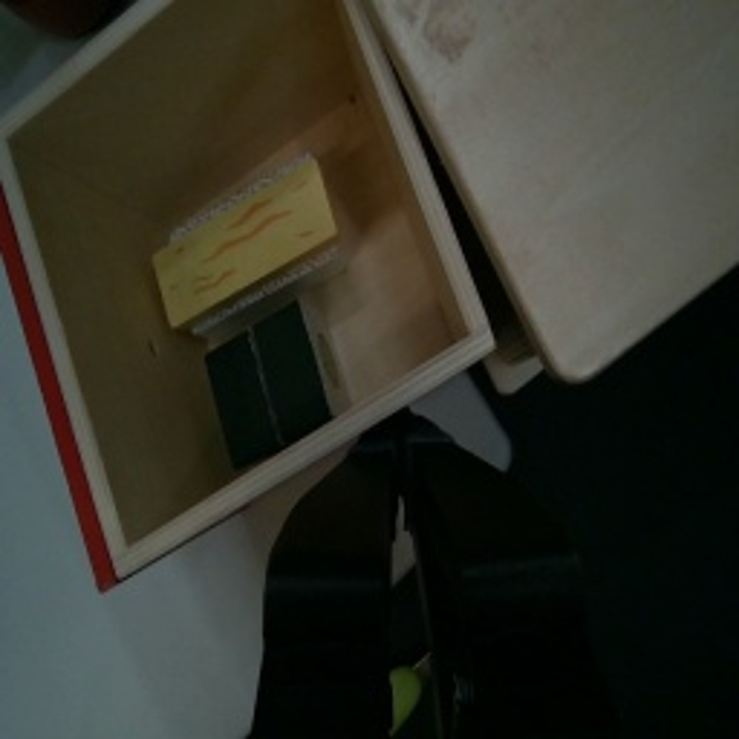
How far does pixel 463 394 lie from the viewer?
20.0cm

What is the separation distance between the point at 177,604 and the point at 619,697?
198 mm

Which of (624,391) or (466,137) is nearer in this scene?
(466,137)

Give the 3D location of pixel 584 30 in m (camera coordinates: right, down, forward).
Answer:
(0.043, -0.051, 0.090)

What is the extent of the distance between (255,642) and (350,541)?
15.2 centimetres

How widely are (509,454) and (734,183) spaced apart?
0.127 m

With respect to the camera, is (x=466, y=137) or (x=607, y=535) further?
(x=607, y=535)

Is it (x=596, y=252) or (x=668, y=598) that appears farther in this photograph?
(x=668, y=598)

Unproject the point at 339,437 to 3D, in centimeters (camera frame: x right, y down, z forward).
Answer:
(-0.7, 1.2, 10.7)

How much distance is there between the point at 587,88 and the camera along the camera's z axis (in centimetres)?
9.0

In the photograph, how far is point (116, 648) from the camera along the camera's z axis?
8.32 inches

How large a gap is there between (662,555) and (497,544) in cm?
16.4

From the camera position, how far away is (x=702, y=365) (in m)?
0.196

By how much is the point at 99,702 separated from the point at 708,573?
277mm

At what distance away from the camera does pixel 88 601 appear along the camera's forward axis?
0.214 metres

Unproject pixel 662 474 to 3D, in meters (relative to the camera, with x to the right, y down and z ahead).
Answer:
(0.128, 0.034, 0.195)

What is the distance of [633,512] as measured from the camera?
0.643 feet

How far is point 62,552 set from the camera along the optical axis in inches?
8.57

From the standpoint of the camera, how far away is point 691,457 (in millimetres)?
194

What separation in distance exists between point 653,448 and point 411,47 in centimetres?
17.2

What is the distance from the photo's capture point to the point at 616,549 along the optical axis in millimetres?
196
